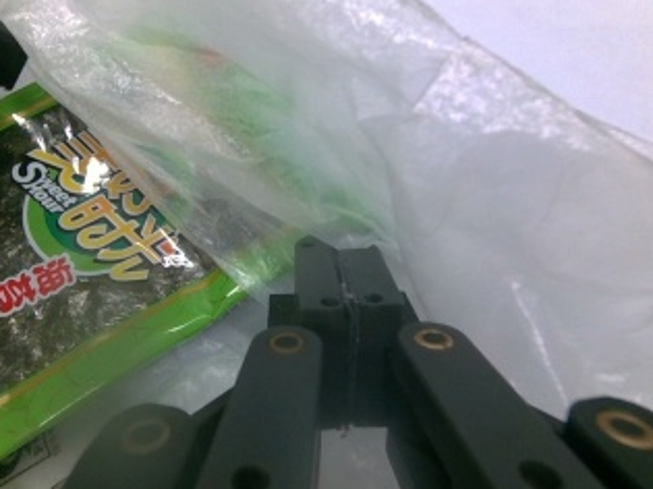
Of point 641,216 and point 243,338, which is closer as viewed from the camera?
point 243,338

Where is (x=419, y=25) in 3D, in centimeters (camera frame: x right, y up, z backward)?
(3.5, 8.3, -17.3)

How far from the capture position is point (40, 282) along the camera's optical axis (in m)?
0.11

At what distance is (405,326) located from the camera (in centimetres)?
7.4

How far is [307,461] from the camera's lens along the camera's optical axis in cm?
4.9

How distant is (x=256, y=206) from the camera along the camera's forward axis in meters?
0.12

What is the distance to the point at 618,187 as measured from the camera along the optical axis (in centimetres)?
14.0

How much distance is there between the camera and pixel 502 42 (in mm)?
178

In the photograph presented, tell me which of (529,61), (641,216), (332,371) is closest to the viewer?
(332,371)

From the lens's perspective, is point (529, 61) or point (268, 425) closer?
point (268, 425)

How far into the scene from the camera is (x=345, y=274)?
88 mm

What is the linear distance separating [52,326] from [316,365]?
0.08 m

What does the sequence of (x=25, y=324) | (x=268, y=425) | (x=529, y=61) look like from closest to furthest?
(x=268, y=425), (x=25, y=324), (x=529, y=61)

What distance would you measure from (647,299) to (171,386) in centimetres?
11.9

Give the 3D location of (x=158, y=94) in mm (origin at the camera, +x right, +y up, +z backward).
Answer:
(-57, 51, -147)

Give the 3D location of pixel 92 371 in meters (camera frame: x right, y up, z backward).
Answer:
(-0.058, -0.032, -0.108)

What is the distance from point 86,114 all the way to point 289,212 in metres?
0.07

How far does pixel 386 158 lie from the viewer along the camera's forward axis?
0.14m

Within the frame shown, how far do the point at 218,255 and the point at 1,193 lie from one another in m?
0.08

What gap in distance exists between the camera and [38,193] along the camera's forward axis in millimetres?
125

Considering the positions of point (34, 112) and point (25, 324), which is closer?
point (25, 324)

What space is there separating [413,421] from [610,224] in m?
0.10

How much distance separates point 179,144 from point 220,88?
1.29 inches
